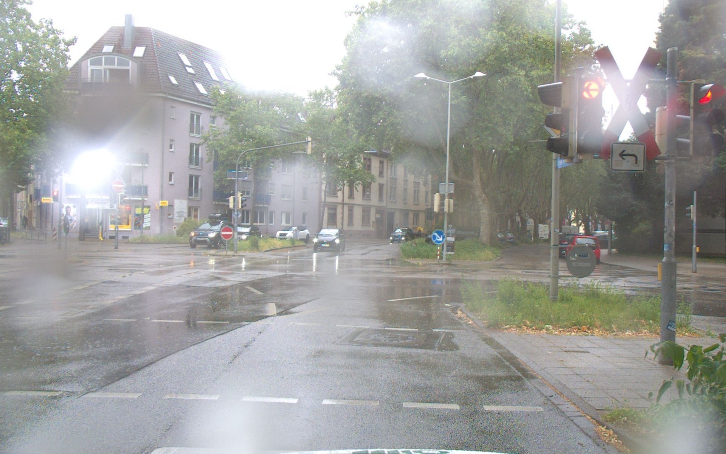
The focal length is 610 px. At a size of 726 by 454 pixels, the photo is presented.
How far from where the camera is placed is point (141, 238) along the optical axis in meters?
44.8

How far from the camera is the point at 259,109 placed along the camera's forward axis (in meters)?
64.0

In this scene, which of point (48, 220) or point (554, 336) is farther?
point (48, 220)

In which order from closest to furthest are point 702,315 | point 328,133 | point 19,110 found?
point 702,315
point 19,110
point 328,133

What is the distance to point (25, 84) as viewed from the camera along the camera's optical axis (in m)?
36.1

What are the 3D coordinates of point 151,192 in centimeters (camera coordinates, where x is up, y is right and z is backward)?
(253, -1871, -5261)

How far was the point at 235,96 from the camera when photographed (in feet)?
181

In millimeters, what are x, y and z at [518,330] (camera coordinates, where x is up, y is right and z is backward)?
(-1525, 2241, -9135)

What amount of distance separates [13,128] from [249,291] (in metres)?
16.8

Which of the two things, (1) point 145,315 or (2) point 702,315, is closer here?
(1) point 145,315

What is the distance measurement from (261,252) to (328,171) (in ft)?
104

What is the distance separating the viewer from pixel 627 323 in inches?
369

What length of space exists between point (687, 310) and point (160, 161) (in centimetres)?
4927

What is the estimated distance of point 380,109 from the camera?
3407 centimetres

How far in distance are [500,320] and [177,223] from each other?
48845 millimetres

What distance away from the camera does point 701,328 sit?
31.9ft

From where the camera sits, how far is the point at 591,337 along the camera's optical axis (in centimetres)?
870

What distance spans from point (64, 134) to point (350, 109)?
1723 cm

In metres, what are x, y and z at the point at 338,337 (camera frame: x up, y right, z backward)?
(-1.44, -0.41, -8.09)

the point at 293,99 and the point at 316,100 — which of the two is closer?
the point at 293,99

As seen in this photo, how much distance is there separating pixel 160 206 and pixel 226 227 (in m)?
25.4

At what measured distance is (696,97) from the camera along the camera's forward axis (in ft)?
22.2

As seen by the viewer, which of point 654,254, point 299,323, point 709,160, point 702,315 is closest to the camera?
point 709,160
